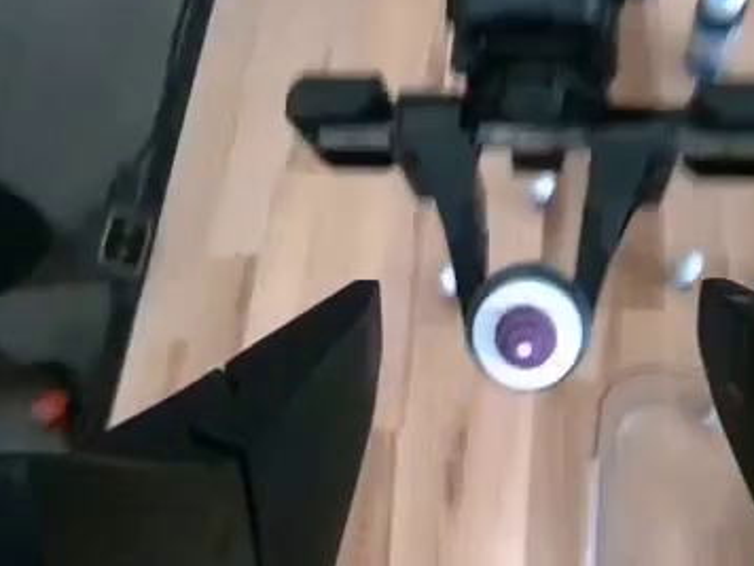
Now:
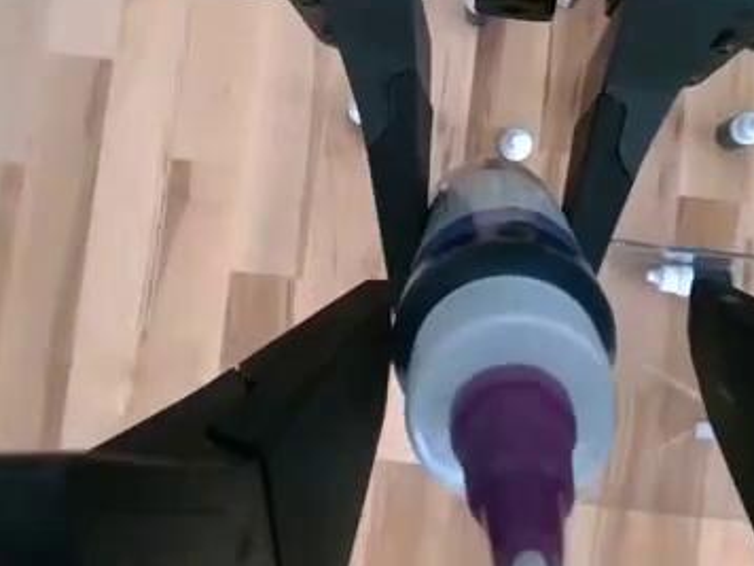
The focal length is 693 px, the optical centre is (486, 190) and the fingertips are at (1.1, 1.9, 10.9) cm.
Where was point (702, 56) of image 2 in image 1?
[643, 178]
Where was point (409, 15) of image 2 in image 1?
[472, 168]
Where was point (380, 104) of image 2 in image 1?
[458, 221]
